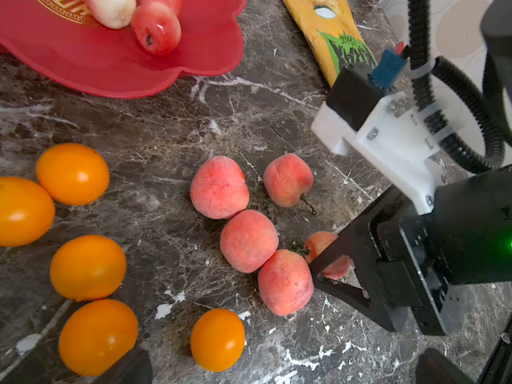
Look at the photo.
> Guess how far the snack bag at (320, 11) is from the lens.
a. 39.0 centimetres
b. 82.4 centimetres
a
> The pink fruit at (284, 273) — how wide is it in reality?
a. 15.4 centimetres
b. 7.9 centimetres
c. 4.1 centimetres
c
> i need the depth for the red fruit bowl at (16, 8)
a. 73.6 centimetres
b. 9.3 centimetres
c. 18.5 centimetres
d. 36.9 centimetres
c
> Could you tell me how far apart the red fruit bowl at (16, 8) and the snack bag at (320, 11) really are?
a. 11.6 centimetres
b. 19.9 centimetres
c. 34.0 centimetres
c
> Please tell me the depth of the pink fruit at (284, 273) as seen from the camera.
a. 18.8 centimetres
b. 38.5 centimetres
a
